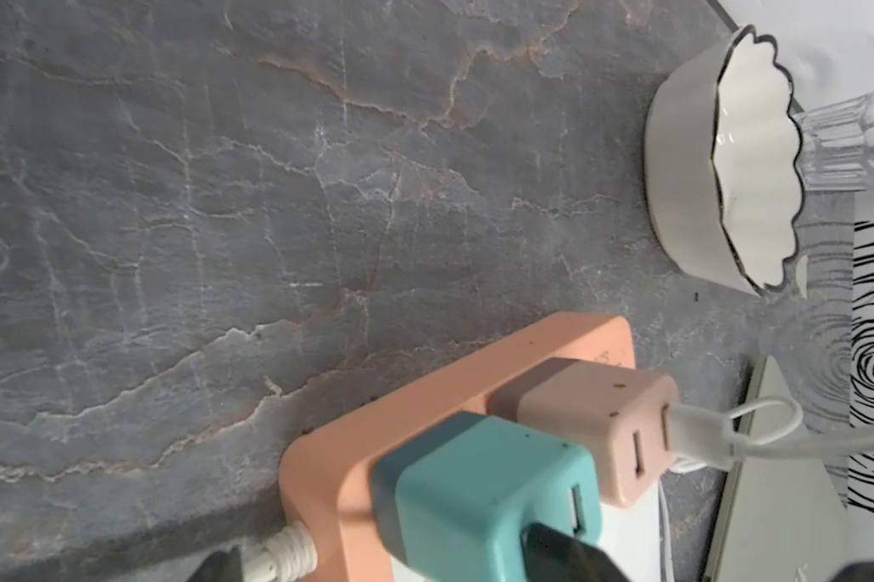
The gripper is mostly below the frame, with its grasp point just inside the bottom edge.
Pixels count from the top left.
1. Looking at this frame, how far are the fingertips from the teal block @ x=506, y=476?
4.6 centimeters
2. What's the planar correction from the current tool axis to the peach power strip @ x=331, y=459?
left by 1.9 centimeters, down by 3.1 centimeters
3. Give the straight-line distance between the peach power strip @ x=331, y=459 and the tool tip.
6.5 centimeters
